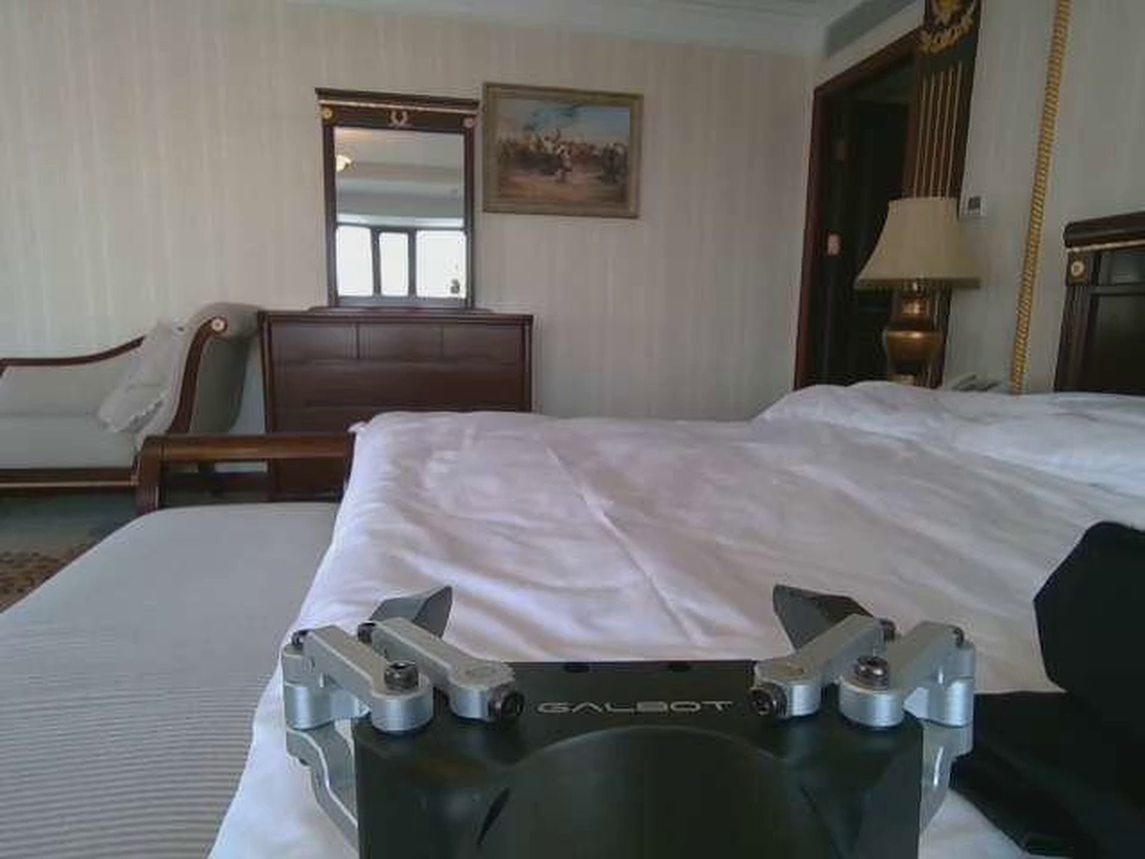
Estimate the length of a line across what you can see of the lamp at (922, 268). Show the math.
Physical size ≈ 57.0 cm
Opposite edges: (887, 351), (952, 200)
Apparent size = sqrt((952 - 887)^2 + (351 - 200)^2) = 164 px
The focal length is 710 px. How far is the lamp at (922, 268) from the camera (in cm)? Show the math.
Distance from the camera = focal length * physical size / apparent size = 710 * 57.0 / 164 = 246.8 cm
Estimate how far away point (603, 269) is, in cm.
367.1
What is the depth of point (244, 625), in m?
0.94
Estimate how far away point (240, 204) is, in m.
3.27
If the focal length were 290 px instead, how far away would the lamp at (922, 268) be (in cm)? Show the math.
Distance from the camera = focal length * physical size / apparent size = 290 * 57.0 / 164 = 100.8 cm
